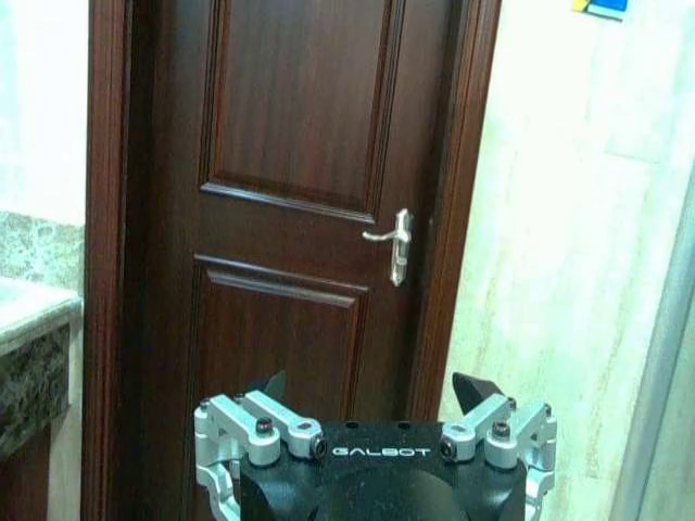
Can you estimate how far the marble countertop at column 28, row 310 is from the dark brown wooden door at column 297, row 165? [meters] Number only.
0.553
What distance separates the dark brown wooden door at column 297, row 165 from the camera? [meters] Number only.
0.828
